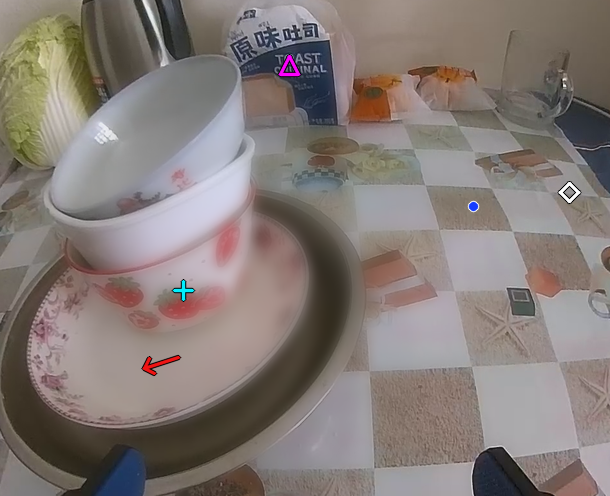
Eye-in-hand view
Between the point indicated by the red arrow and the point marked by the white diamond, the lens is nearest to the point indicated by the red arrow.
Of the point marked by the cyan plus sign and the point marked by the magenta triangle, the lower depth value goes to the point marked by the cyan plus sign.
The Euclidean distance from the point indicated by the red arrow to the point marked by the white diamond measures forty-two centimetres.
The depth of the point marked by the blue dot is thirty-four centimetres.
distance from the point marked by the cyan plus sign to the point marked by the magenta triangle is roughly thirty centimetres
